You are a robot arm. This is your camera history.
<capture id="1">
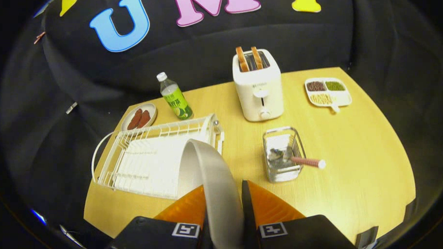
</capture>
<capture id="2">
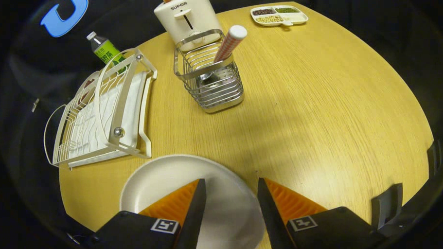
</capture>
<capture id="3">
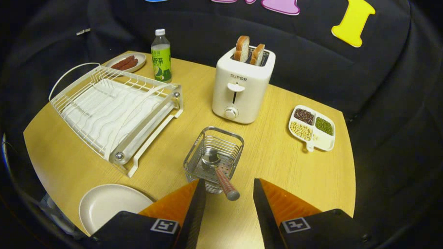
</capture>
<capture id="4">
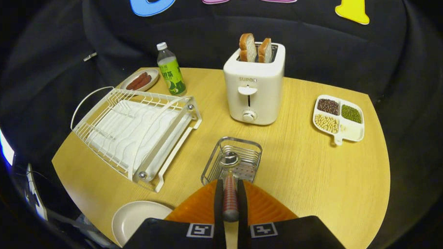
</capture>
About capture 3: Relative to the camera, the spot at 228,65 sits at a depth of thirty centimetres.
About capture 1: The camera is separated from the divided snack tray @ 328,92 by forty-three centimetres.
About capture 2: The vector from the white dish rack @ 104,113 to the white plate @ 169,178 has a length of twenty-nine centimetres.
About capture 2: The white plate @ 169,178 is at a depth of twenty-one centimetres.
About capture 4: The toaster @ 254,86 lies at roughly twenty-nine centimetres from the camera.
